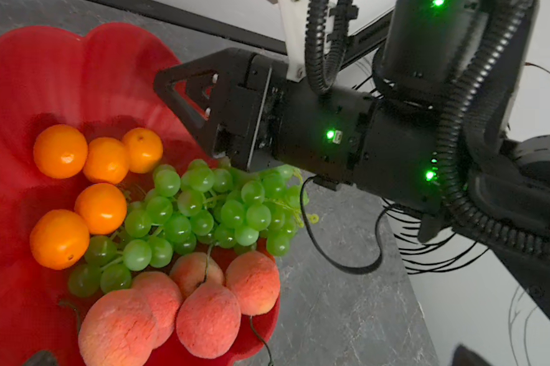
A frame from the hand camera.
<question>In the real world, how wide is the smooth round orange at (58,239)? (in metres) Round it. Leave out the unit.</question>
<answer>0.03</answer>
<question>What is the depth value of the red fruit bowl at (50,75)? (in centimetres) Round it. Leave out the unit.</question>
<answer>28</answer>
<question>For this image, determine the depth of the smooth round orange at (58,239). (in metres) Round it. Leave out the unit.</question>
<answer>0.25</answer>
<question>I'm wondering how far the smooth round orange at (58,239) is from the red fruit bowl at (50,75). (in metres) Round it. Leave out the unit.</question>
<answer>0.10</answer>
